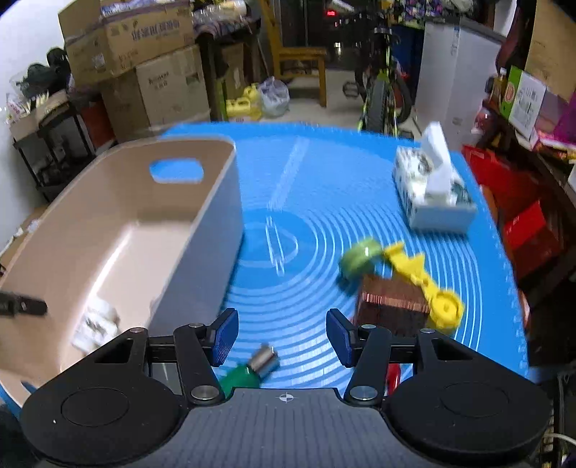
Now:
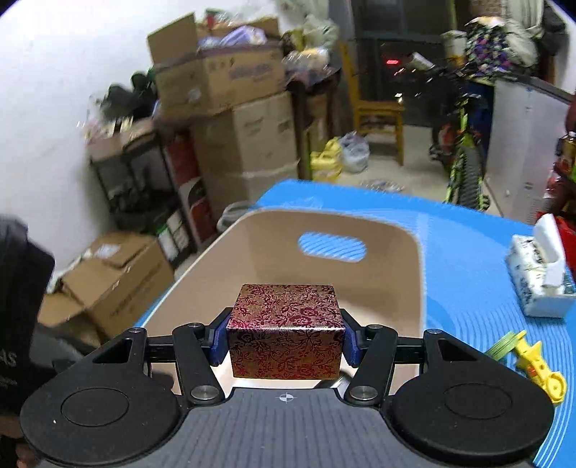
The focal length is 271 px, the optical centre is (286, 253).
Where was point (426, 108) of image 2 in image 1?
[359, 55]
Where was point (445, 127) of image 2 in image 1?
[367, 68]
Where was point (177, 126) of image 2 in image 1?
[91, 94]
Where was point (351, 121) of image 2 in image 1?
[272, 68]
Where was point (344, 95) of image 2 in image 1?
[264, 44]
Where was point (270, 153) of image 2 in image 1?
[178, 104]
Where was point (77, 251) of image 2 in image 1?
[10, 232]
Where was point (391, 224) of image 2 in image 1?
[220, 138]
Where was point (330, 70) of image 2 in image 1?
[246, 20]
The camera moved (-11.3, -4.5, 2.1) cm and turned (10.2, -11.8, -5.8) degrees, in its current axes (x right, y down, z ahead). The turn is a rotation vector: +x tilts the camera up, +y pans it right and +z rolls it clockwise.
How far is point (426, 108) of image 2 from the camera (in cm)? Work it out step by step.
In image 1: (359, 55)
Lens distortion: too large to triangulate
Depth ≈ 239.5 cm
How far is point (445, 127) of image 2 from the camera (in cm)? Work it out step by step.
In image 1: (367, 68)
Lens distortion: too large to triangulate
Depth ≈ 135.3 cm
